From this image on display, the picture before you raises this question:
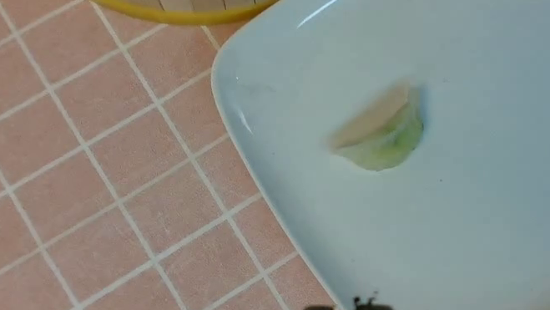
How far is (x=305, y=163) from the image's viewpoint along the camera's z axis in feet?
1.423

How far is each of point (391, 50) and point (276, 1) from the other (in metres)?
0.074

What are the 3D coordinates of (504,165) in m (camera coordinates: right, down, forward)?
(0.134, 0.006, 0.432)

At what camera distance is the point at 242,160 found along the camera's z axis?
44.0 cm

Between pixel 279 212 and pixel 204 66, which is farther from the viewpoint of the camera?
pixel 204 66

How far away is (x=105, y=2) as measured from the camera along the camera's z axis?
1.489ft

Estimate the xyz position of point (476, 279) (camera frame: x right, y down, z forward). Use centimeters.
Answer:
(11.4, 7.1, 41.8)

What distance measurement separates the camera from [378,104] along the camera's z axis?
441 millimetres

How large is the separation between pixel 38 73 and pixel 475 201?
0.870ft

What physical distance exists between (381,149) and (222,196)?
3.75 inches

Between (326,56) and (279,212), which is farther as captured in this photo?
(326,56)

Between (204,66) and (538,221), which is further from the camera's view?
(204,66)

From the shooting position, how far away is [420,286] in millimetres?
418

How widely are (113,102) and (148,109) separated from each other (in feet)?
0.068

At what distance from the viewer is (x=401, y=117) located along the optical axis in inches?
16.79

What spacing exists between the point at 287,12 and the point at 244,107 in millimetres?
60

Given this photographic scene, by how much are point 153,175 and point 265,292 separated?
0.094 meters

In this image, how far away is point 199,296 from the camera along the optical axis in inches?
16.74

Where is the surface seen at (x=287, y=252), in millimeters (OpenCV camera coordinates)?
(7, 56, 428)

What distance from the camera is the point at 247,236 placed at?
1.414 ft

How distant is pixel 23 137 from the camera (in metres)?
0.448
